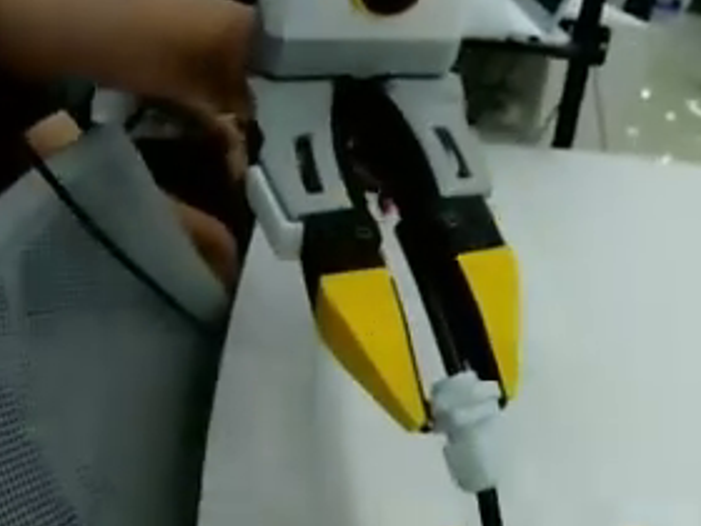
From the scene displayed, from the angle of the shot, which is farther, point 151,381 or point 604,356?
point 604,356

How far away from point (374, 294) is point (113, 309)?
210 mm

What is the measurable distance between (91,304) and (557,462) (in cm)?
29.3

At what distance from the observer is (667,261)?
461mm

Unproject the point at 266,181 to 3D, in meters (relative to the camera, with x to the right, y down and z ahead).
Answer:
(-0.028, -0.026, 0.173)

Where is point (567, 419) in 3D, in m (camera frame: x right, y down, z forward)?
(0.139, 0.105, 0.319)

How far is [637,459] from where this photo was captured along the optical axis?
287mm

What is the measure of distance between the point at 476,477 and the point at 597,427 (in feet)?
0.747

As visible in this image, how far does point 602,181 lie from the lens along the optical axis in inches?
23.43

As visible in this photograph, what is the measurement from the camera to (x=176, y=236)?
1.206ft

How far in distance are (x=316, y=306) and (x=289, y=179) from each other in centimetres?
4.3

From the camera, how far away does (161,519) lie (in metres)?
0.260

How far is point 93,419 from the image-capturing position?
0.832 feet

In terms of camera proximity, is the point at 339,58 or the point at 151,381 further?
the point at 151,381

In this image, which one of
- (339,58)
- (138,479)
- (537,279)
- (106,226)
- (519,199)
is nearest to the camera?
(339,58)

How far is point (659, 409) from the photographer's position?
1.041 ft

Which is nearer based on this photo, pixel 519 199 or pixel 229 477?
pixel 229 477

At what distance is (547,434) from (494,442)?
206 mm

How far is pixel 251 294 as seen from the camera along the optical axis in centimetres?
42.3

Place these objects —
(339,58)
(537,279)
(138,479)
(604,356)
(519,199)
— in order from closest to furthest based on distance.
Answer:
(339,58), (138,479), (604,356), (537,279), (519,199)

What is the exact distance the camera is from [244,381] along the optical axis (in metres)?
0.352

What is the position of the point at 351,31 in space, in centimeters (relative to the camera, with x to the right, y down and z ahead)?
(-0.4, -8.0, 17.5)

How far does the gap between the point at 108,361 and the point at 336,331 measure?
0.190 m
